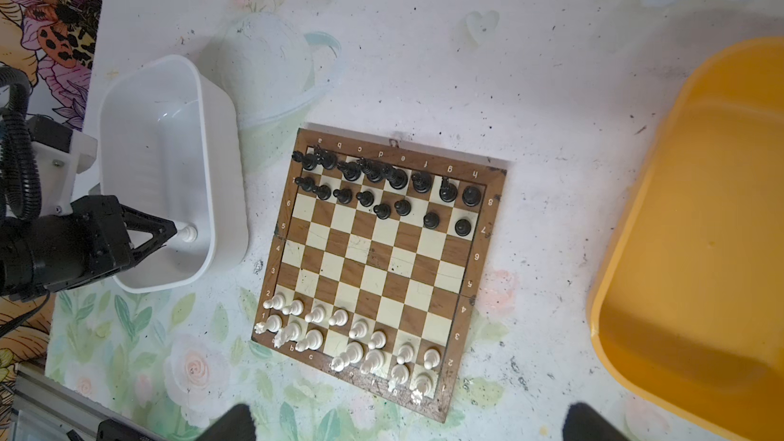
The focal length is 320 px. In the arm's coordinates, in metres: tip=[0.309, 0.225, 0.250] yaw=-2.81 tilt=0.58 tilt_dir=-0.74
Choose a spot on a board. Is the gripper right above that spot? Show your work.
Board: pixel (381, 258)
Spot straight below the gripper: (474, 302)
Gap right in the image ≈ -0.097 m
Gap up in the image ≈ 0.040 m
Image right, in the arm's axes = (cos(yaw), sin(yaw)) = (cos(-2.81), sin(-2.81)) = (-0.946, -0.326)
Image up, in the arm's axes = (-sin(yaw), cos(yaw)) = (0.326, -0.946)
Move = gap right · image right + gap up · image up = -0.097 · (-0.946, -0.326) + 0.040 · (0.326, -0.946) = (0.105, -0.006) m
Goal = tip + move = (0.309, 0.225) + (0.105, -0.006) = (0.414, 0.219) m
Length of the move = √(0.105² + (-0.006)²) = 0.105 m
Lined up (within 0.02 m)? 0.105 ≥ 0.02, so no
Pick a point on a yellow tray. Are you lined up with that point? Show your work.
Yellow tray: pixel (751, 234)
Spot straight below the gripper: (474, 302)
Gap right in the image ≈ 0.222 m
Gap up in the image ≈ 0.060 m
Image right, in the arm's axes = (cos(yaw), sin(yaw)) = (cos(-2.81), sin(-2.81)) = (-0.946, -0.326)
Image up, in the arm's axes = (-sin(yaw), cos(yaw)) = (0.326, -0.946)
Move = gap right · image right + gap up · image up = 0.222 · (-0.946, -0.326) + 0.060 · (0.326, -0.946) = (-0.190, -0.129) m
Goal = tip + move = (0.309, 0.225) + (-0.190, -0.129) = (0.119, 0.096) m
Length of the move = √((-0.190)² + (-0.129)²) = 0.230 m
Lined up (within 0.02 m)? 0.230 ≥ 0.02, so no
